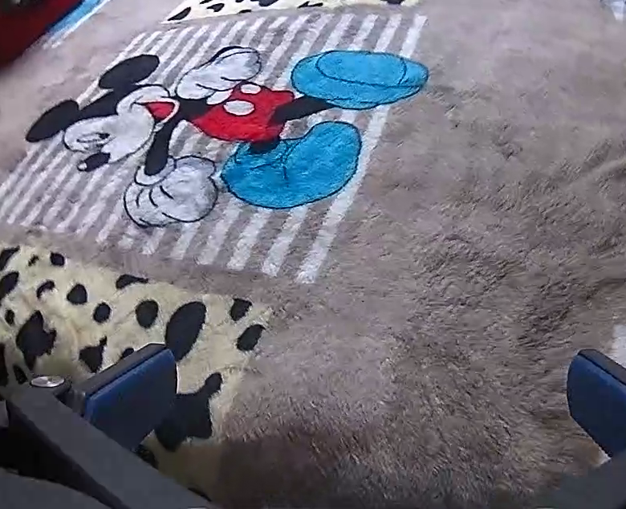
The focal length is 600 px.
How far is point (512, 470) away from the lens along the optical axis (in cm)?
23.1

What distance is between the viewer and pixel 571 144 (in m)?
0.335

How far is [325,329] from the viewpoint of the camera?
0.304 metres

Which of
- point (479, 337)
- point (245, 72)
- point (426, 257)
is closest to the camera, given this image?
point (479, 337)

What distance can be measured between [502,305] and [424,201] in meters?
0.085

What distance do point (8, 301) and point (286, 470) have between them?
9.77 inches

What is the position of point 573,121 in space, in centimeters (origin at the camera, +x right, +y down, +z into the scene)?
(16.5, -8.3, 34.7)

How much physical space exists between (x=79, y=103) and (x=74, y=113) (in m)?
0.018

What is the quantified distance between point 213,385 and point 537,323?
0.544 feet

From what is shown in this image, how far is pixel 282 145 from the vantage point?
0.410 meters

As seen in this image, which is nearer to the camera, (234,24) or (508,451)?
(508,451)

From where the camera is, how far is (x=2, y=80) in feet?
2.248

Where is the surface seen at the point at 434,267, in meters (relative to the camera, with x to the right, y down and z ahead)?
(0.063, 0.007, 0.308)

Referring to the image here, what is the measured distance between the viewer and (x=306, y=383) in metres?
0.288

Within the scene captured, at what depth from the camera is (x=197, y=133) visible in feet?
1.479

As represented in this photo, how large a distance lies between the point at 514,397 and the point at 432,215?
0.119 meters

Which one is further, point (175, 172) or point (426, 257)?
point (175, 172)

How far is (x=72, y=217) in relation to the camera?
1.398 ft

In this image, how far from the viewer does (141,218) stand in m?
0.402

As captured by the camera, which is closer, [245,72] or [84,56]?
[245,72]

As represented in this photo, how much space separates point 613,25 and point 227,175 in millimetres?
323

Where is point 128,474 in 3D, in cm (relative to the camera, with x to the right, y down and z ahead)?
(-2.4, 2.8, 7.0)

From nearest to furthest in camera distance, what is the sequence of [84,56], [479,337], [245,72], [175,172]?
[479,337]
[175,172]
[245,72]
[84,56]
